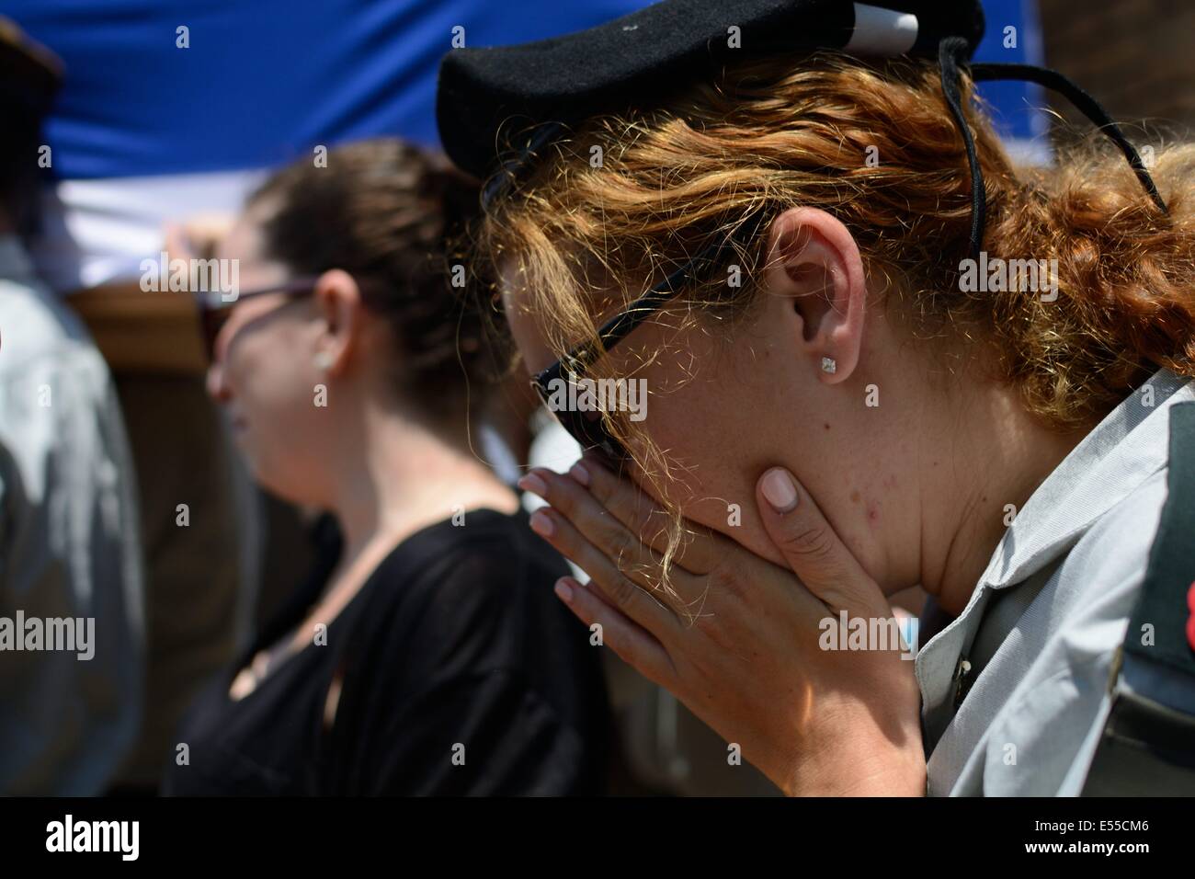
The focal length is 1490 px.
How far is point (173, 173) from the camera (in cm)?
105.9
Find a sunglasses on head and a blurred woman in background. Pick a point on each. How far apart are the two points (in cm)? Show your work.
Sunglasses on head: at (613, 335), depth ≈ 60.9 cm
Blurred woman in background: at (401, 508), depth ≈ 86.2 cm
Difference in the image plane ≈ 14.6 cm
Depth difference = 86.2 - 60.9 = 25.3 cm
Total distance = sqrt(difference in the image plane^2 + depth difference^2) = sqrt(14.6^2 + 25.3^2) = 29.2 cm
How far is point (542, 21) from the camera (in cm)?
97.6
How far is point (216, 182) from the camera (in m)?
1.057
